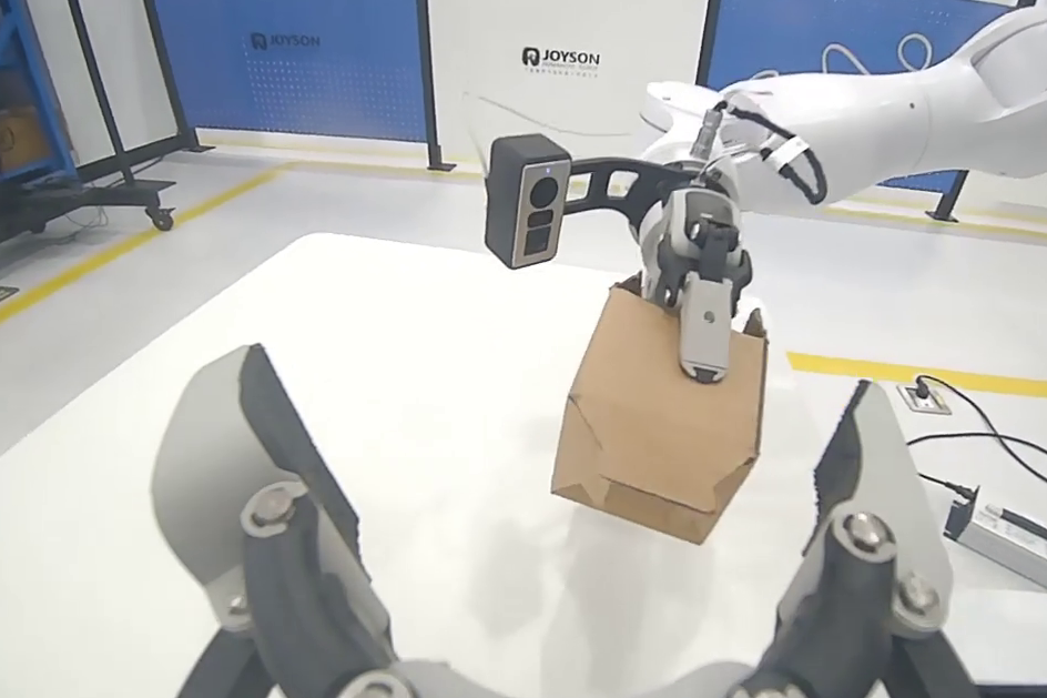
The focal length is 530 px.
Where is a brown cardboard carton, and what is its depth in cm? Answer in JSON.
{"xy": [652, 446], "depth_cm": 21.6}
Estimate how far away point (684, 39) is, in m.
2.581
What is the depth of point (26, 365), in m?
1.346
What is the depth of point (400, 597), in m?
0.295
